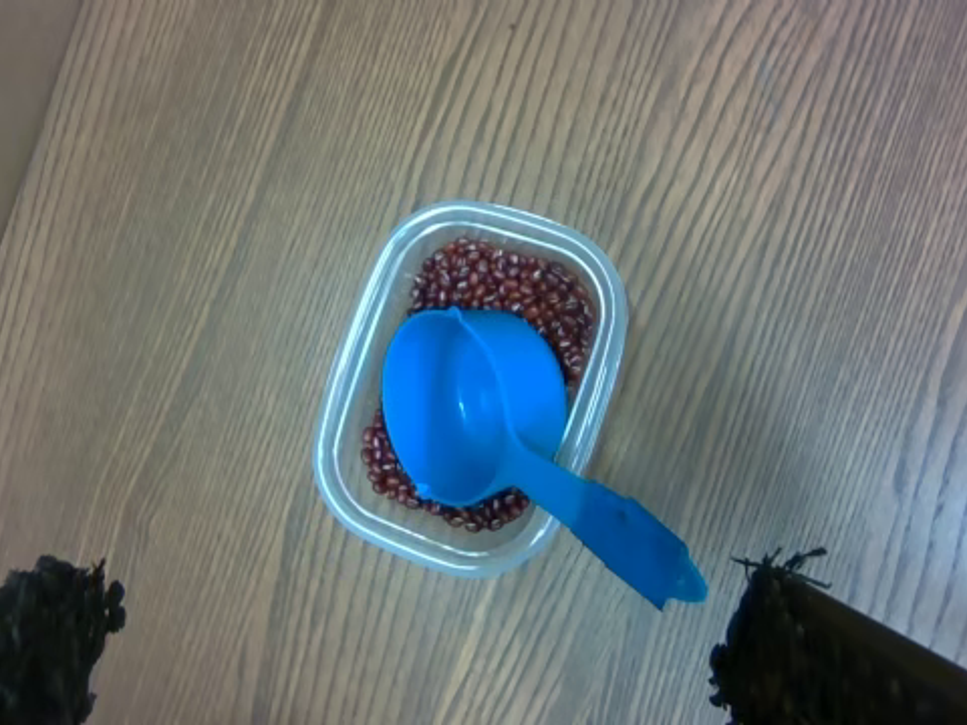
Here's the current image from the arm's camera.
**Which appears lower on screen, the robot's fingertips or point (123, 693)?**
Point (123, 693).

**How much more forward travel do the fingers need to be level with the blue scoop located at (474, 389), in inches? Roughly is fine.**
Approx. 8in.

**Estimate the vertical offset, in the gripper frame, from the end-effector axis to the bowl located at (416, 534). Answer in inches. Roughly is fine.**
5in down.

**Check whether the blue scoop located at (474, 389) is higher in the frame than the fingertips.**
Yes.

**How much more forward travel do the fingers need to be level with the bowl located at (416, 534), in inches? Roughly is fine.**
Approx. 6in.

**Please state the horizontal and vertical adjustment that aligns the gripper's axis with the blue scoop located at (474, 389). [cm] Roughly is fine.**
2cm to the right, then 7cm down.

